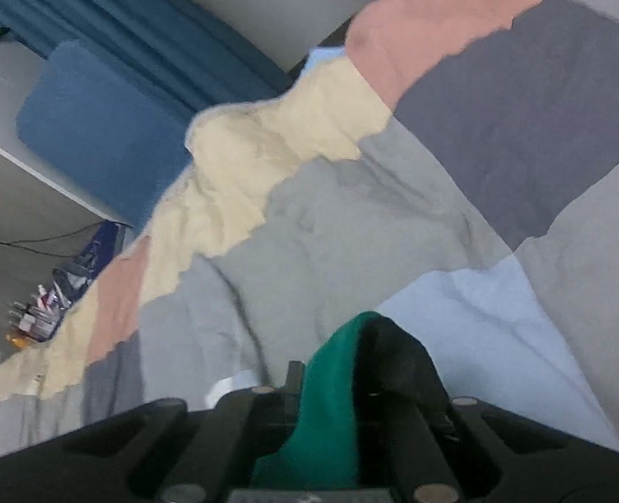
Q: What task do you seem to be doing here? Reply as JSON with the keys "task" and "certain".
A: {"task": "handling a green and black item, perhaps cloth, over a patchwork bed cover", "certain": false}
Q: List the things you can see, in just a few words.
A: Patchwork bed cover, green and black item, black gripper, blue curtain, blue rounded panel-like object, small clutter, cable
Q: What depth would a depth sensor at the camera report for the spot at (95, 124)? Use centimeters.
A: About 113.3 cm
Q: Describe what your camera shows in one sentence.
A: A green and black item sits at your black gripper in front of a rumpled bed cover with large patches of grey, blue, cream and pink, with a blue curtain and some clutter in the background.
